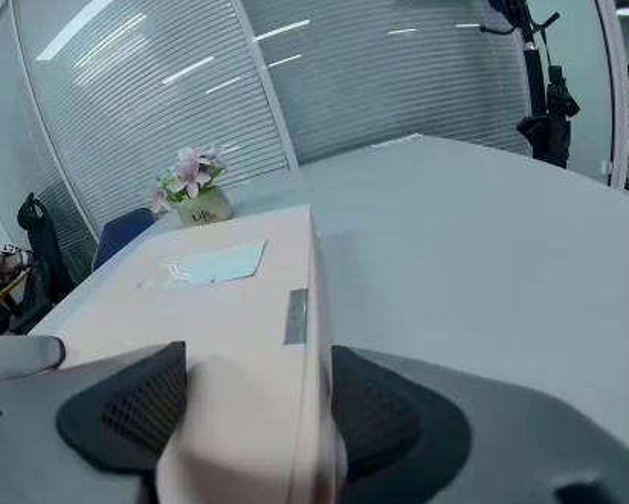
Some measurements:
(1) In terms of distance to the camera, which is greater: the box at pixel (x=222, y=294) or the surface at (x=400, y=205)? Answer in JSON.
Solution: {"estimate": "surface at (x=400, y=205)"}
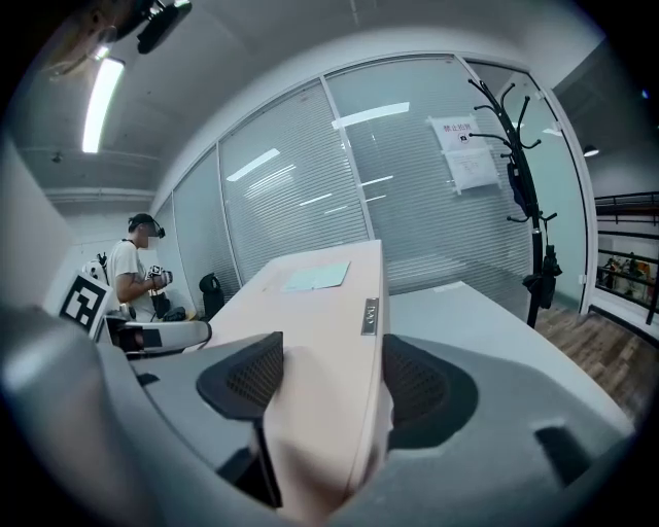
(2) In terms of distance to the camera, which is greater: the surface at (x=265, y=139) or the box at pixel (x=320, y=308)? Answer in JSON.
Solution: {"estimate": "surface at (x=265, y=139)"}
